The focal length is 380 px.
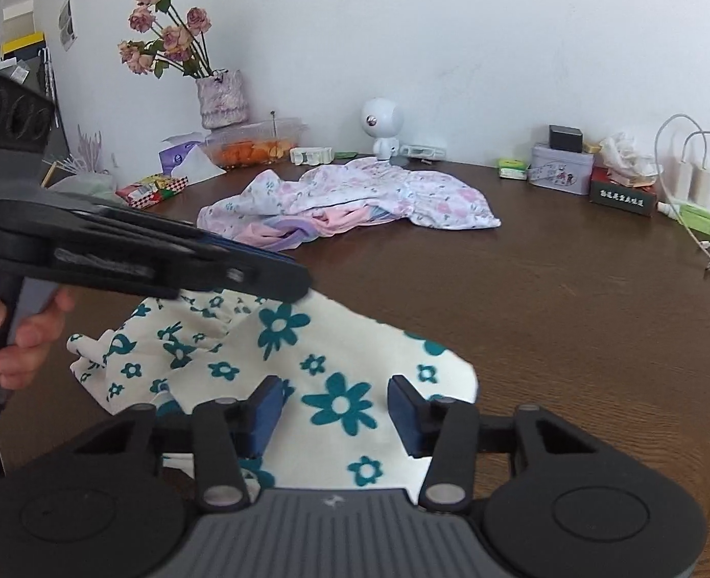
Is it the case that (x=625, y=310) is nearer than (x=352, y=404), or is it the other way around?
(x=352, y=404)

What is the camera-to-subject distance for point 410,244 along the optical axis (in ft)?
1.36

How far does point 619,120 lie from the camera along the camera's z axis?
473mm

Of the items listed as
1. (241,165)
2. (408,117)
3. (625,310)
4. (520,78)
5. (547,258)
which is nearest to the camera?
(625,310)

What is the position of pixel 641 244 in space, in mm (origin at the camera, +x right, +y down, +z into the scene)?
(355, -55, 373)

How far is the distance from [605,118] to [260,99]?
825 millimetres

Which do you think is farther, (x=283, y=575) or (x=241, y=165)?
(x=241, y=165)

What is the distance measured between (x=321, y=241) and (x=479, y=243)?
0.594 feet

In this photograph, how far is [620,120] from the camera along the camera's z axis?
1.547 feet

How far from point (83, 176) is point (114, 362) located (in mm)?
647

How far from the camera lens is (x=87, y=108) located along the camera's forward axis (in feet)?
5.71

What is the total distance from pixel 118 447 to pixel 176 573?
1.83 inches

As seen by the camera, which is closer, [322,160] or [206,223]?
[206,223]

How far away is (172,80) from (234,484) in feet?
4.97

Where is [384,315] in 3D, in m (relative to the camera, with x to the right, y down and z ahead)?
(0.025, 0.021, 0.313)

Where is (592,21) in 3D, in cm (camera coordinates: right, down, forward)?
(38.8, -42.6, 41.0)

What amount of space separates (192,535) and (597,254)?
43.8cm

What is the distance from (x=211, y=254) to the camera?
0.484 feet

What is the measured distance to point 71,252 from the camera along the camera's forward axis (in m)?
0.10

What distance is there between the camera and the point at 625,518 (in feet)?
0.13

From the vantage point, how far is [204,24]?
0.70 m

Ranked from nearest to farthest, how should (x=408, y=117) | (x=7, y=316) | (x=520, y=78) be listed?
(x=7, y=316) → (x=520, y=78) → (x=408, y=117)

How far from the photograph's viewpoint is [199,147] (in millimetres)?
826
